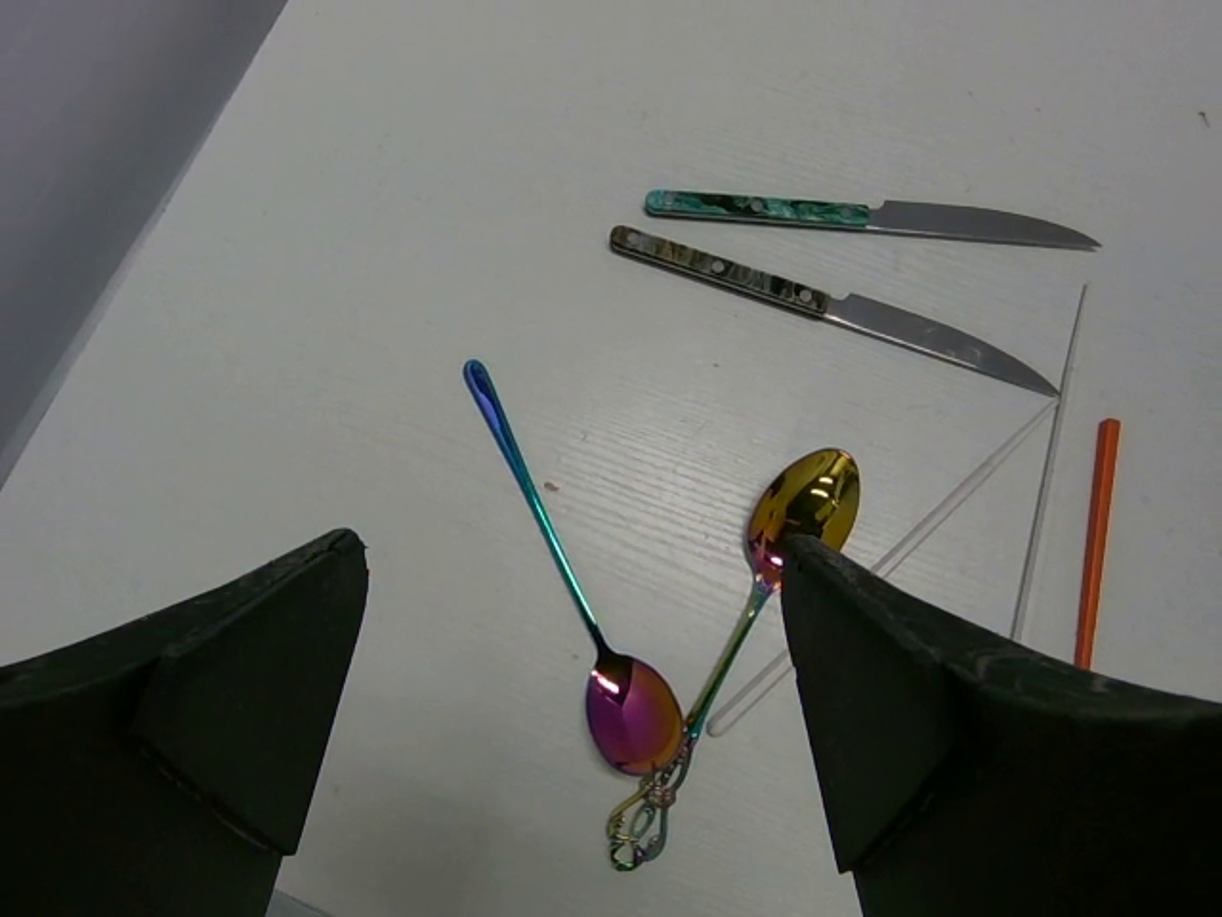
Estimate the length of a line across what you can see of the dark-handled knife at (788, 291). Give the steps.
Actual size ≈ 22.5 cm
Opposite edges: (611, 234), (1037, 373)
Apparent size = sqrt((1037 - 611)^2 + (373 - 234)^2) = 448 px
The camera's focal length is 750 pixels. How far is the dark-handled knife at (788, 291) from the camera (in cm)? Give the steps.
Distance = focal length * actual size / apparent size = 750 * 22.5 / 448 = 37.7 cm
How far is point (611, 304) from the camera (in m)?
0.381
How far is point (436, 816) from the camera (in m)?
0.326
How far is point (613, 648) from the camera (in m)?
0.341
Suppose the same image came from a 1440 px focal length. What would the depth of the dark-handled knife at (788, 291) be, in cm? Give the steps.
Distance = focal length * actual size / apparent size = 1440 * 22.5 / 448 = 72.3 cm
